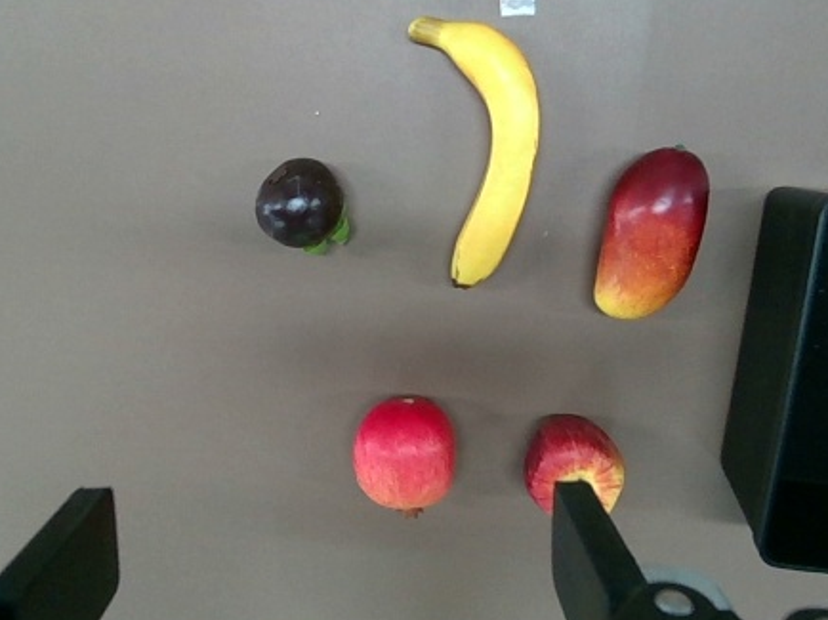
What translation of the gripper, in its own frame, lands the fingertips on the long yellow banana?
2.9 inches to the right, 5.7 inches up, 13.3 inches forward

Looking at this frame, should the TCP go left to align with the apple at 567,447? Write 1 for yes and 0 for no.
0

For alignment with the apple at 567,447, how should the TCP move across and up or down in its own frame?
5.4 inches to the right, 5.0 inches down

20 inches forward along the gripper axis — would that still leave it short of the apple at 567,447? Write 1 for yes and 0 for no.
0

